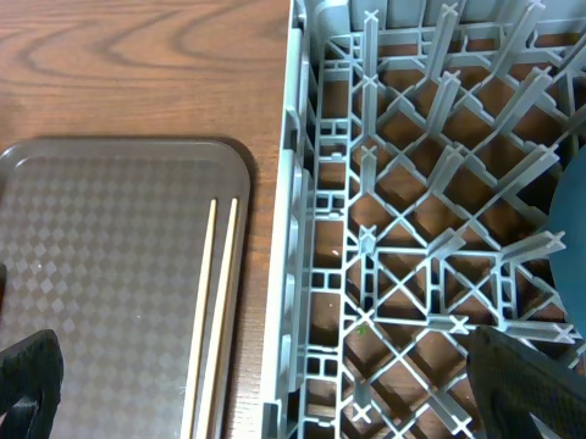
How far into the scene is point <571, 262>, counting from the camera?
About 24.2 centimetres.
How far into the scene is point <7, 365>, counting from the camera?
About 7.1 centimetres.
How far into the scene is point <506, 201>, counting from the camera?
About 32.4 centimetres.
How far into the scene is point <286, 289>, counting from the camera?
About 25.4 centimetres.
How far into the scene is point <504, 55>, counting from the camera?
About 32.0 centimetres.
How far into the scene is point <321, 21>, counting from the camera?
About 34.6 centimetres.
